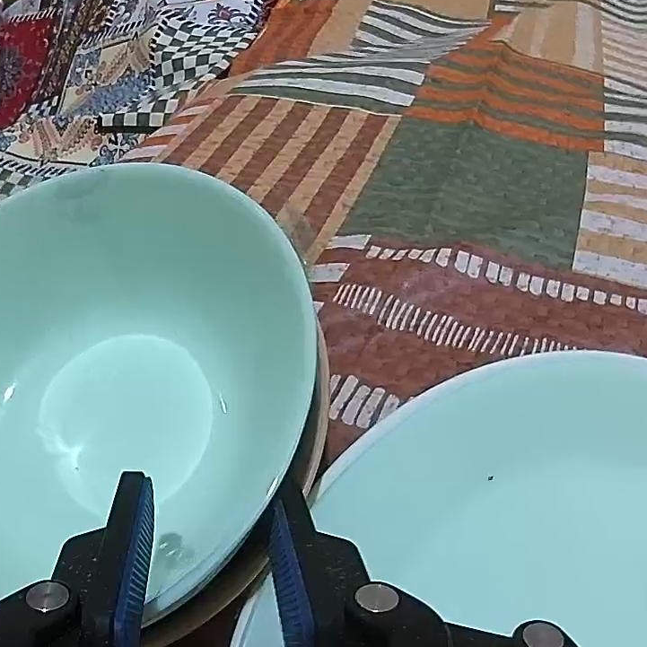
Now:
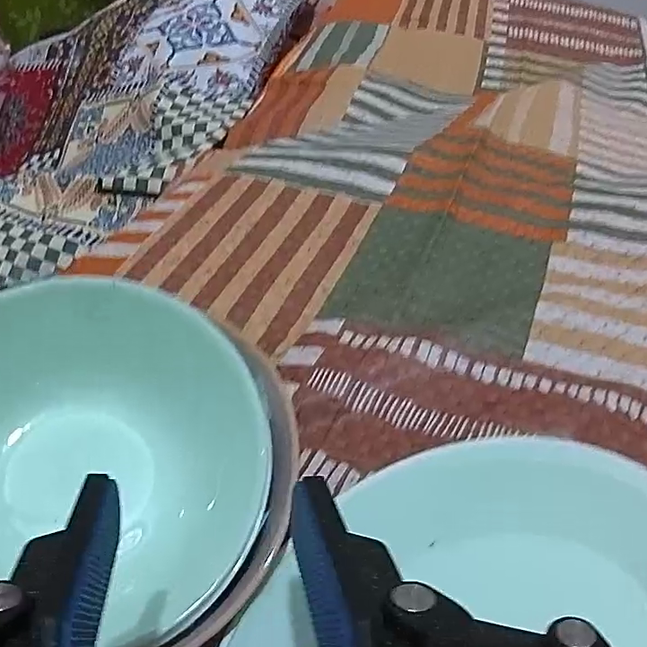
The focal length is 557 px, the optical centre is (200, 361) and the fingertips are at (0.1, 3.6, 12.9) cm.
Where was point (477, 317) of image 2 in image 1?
[517, 226]
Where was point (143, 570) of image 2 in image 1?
[169, 519]
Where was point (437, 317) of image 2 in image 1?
[472, 227]
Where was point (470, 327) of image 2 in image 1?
[510, 236]
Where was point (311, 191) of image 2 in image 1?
[324, 106]
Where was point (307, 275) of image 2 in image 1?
[325, 189]
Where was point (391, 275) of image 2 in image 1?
[418, 186]
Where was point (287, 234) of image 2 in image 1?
[300, 150]
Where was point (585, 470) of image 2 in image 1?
out of view
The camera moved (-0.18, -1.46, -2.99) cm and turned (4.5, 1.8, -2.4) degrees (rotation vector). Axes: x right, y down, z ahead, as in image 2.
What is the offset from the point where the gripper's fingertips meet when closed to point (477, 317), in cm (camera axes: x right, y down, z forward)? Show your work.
Match in image 1: (517, 226)
Lens distortion: too large to triangulate
Depth ≈ 24.2 cm
Right of the camera ≈ 13.2 cm
Down from the camera ≈ -2.1 cm
Offset = (right, down, depth) - fingertips = (13.2, -2.1, 24.2) - (0.1, 3.6, 12.9) = (13.1, -5.7, 11.3) cm
Between the fingers? no
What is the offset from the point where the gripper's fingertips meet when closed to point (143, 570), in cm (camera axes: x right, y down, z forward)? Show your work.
Match in image 1: (169, 519)
Lens distortion: too large to triangulate
Depth ≈ 17.6 cm
Right of the camera ≈ -1.9 cm
Down from the camera ≈ 7.0 cm
Offset = (right, down, depth) - fingertips = (-1.9, 7.0, 17.6) - (0.1, 3.6, 12.9) = (-2.0, 3.4, 4.7) cm
Between the fingers? no
